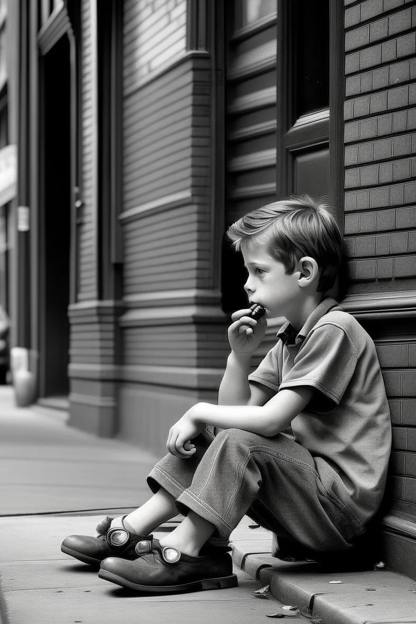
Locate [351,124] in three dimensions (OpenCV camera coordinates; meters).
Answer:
(0.53, -0.69, 3.60)

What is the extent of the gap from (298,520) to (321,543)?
0.13 meters

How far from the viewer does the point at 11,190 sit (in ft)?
67.8

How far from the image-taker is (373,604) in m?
2.90

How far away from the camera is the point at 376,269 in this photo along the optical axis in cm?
347

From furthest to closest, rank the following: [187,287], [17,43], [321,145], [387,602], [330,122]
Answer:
[17,43], [187,287], [321,145], [330,122], [387,602]

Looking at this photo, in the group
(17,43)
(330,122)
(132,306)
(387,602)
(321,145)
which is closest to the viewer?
(387,602)

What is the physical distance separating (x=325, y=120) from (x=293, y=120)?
0.30m

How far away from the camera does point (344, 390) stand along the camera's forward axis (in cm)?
321

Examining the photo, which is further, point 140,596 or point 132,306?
point 132,306

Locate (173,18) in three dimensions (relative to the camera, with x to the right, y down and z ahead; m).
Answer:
(-0.26, -2.20, 7.31)

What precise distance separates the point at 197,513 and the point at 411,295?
1024 millimetres

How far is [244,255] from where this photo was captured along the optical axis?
3.49 m

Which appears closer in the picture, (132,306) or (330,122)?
(330,122)

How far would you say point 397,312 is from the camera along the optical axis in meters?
3.31

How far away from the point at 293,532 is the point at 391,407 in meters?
0.58

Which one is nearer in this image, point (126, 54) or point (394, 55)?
point (394, 55)

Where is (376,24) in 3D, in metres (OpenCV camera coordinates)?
(0.60, -1.03, 3.50)

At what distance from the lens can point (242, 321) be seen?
3.47 meters

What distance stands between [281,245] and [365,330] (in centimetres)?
43

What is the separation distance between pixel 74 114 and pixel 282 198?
502 centimetres

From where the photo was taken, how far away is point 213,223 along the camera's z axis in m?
6.76

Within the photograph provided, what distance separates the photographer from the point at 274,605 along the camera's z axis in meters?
3.20
